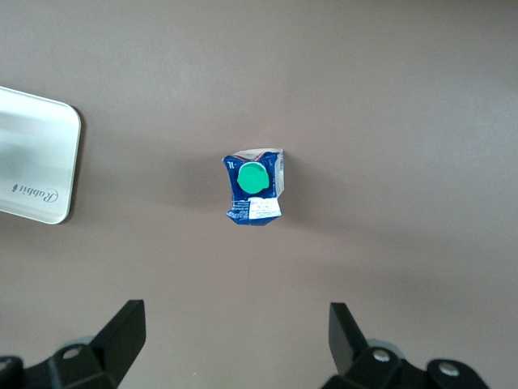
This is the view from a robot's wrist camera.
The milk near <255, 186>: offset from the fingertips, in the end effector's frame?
Right 6 millimeters; up 49 millimeters; forward 179 millimeters
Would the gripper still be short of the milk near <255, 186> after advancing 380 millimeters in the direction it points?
No
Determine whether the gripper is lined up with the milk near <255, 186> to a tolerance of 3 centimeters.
No
